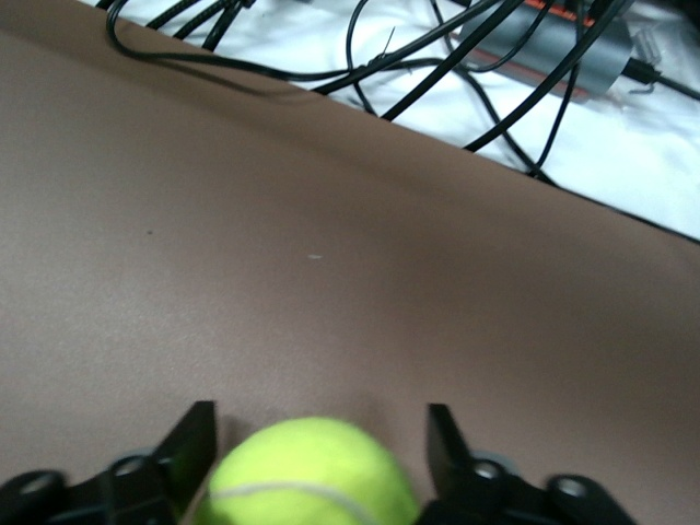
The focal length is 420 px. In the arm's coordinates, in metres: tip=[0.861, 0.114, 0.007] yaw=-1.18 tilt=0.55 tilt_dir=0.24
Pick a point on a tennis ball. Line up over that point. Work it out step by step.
Tennis ball: at (310, 470)
Going straight down, the gripper lands at: (324, 418)
Error right in the image ≈ -0.005 m
Error up in the image ≈ -0.018 m
Image right, in the arm's axes = (cos(yaw), sin(yaw)) = (cos(-1.18), sin(-1.18)) = (0.381, -0.925)
Image up, in the arm's axes = (-sin(yaw), cos(yaw)) = (0.925, 0.381)
Move = error right × image right + error up × image up = -0.005 × (0.381, -0.925) + (-0.018) × (0.925, 0.381) = (-0.019, -0.002) m
New position = tip + move = (0.861, 0.114) + (-0.019, -0.002) = (0.842, 0.112) m
Distance to move = √((-0.019)² + (-0.002)²) = 0.019 m
Lined up before the move (within 0.02 m)? 0.019 < 0.02, so yes
